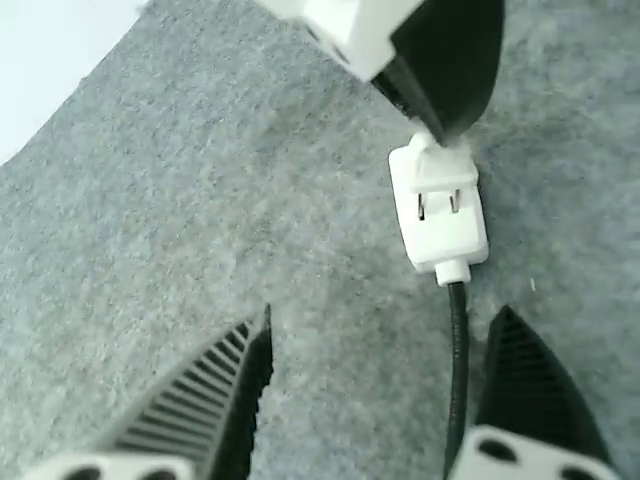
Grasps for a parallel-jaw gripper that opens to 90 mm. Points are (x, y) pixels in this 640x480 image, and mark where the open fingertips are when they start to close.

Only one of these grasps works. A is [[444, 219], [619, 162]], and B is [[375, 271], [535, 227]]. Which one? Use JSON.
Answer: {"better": "B", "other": "finger_hits_object"}

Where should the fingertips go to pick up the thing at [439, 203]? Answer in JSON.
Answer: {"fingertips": [[364, 220], [536, 224]]}

